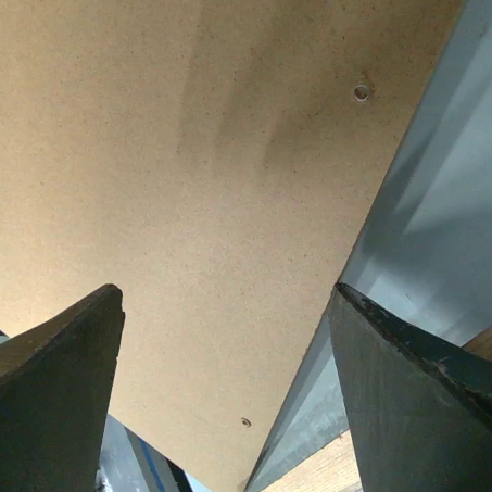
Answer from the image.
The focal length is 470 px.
The gap between the jaw tips and the brown backing board at (x=131, y=141) is about 66 mm.
